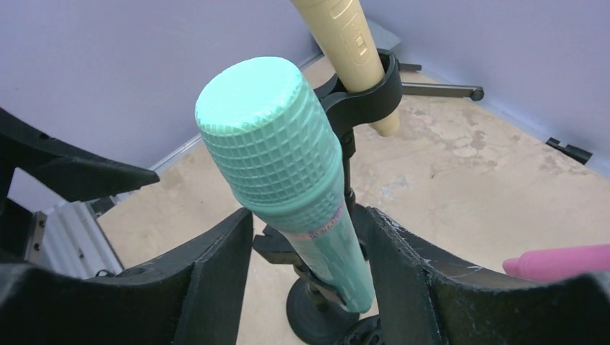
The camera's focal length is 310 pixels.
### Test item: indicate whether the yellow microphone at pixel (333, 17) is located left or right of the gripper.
Right

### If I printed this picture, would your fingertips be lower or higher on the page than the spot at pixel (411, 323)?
Higher

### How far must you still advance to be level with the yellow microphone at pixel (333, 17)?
4.1 inches

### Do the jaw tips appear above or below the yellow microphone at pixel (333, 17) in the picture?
Below

